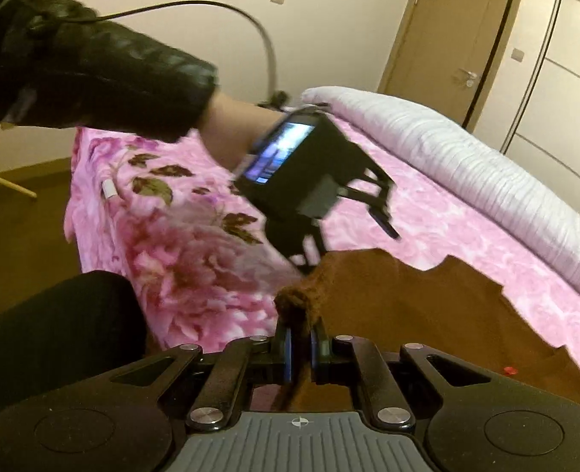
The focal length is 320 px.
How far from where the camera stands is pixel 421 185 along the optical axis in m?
0.786

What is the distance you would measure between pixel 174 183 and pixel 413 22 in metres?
2.638

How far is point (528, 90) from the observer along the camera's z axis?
61.91 inches

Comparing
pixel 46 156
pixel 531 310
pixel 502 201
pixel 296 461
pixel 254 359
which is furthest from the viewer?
pixel 46 156

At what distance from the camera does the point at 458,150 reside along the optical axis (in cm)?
83.2

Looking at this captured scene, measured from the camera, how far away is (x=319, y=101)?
1.113m

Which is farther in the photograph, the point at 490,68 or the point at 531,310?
the point at 490,68

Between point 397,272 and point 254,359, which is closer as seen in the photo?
point 254,359

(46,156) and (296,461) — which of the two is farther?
(46,156)

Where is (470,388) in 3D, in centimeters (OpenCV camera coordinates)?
(4.1, 3.5, 5.8)

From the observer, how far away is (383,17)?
201.5cm

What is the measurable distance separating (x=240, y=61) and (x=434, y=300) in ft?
5.684

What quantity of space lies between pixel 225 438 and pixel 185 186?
15.48 inches

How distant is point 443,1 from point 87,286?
2821 mm

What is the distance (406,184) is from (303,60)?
5.135 ft

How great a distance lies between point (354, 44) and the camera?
205.3 centimetres

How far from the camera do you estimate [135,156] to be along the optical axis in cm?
42.8

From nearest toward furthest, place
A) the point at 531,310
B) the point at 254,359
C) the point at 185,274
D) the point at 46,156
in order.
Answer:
the point at 254,359 < the point at 185,274 < the point at 531,310 < the point at 46,156

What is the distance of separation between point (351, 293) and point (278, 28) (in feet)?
6.139

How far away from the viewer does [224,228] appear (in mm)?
366

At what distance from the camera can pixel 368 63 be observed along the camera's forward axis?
2253mm

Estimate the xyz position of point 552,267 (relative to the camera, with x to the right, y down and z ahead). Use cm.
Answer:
(68.1, 7.4, 61.5)

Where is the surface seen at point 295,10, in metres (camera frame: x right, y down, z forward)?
(0.021, -1.414, 1.618)
